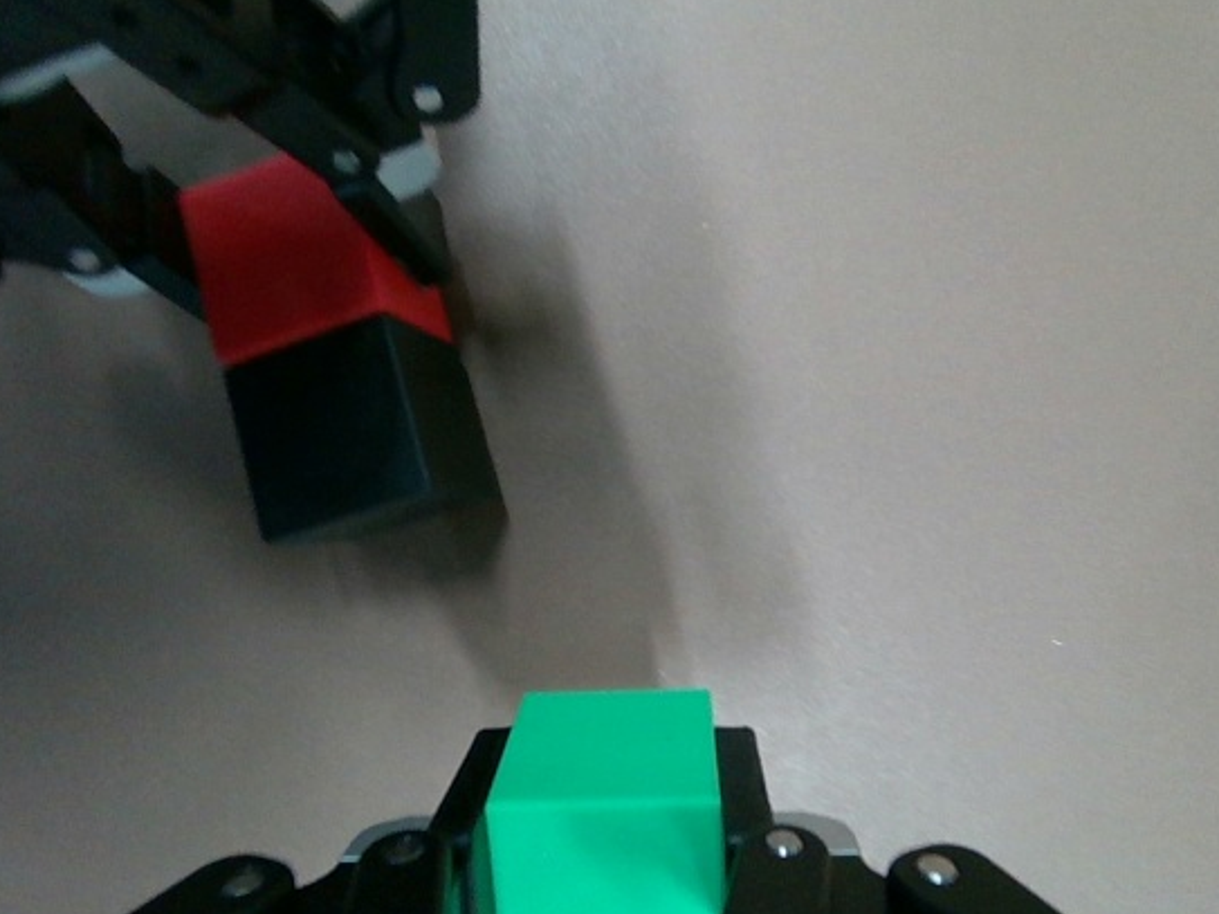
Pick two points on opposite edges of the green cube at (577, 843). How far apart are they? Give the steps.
Physical span ≈ 3.3 cm
Edge pixels: (490, 845), (724, 840)
Span in the image = √((724 − 490)² + (845 − 840)²) = 234 px
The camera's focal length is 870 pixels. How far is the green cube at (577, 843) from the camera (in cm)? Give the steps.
Depth = focal length × physical span ÷ span in the image = 870 × 3.3 ÷ 234 = 12.3 cm
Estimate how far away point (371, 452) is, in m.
0.16
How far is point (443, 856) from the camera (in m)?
0.12
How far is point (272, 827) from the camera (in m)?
0.20
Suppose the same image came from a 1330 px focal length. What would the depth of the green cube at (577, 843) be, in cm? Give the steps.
Depth = focal length × physical span ÷ span in the image = 1330 × 3.3 ÷ 234 = 18.8 cm
